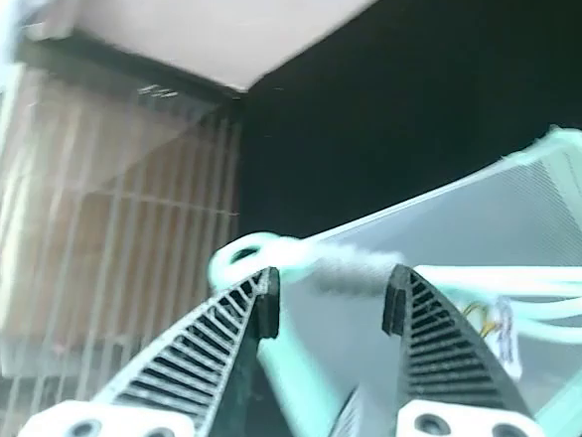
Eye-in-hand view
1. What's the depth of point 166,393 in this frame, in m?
around 0.09 metres
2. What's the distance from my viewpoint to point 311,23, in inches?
around 23 inches
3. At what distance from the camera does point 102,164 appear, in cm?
around 55 centimetres
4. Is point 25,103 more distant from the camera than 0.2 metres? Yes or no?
yes
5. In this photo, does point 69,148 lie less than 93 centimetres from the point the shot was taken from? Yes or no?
yes
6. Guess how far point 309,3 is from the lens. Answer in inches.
around 21 inches
